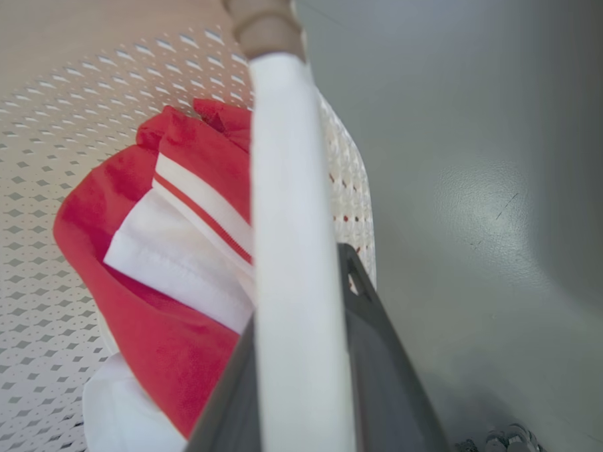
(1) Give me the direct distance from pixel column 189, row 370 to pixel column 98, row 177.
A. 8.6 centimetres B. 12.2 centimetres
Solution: B. 12.2 centimetres
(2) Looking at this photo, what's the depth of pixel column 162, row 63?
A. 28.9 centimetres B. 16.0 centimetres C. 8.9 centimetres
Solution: B. 16.0 centimetres
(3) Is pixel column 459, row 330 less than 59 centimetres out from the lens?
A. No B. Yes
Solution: B. Yes
